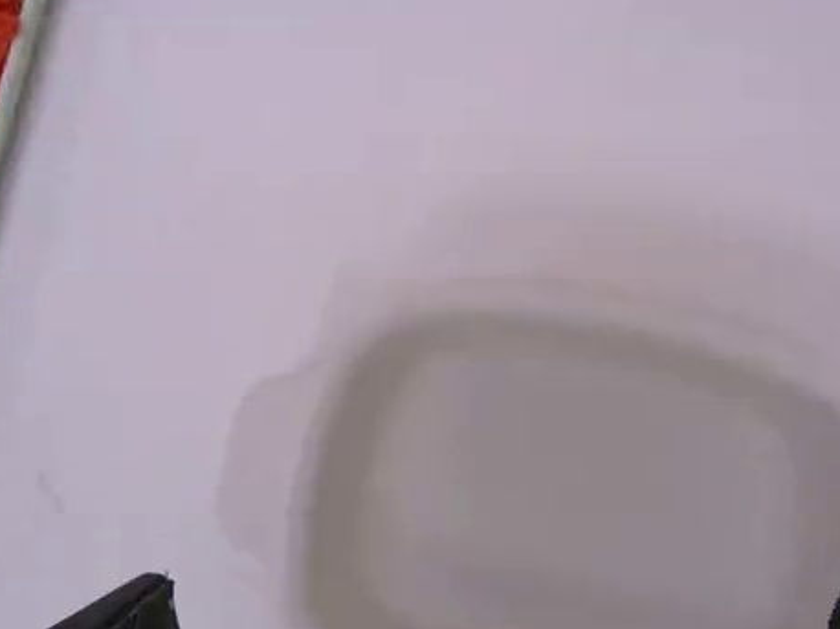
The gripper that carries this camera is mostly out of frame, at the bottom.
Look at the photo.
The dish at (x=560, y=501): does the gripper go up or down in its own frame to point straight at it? down
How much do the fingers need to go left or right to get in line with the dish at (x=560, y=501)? 19 mm to the right
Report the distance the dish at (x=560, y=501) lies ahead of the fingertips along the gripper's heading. 148 mm
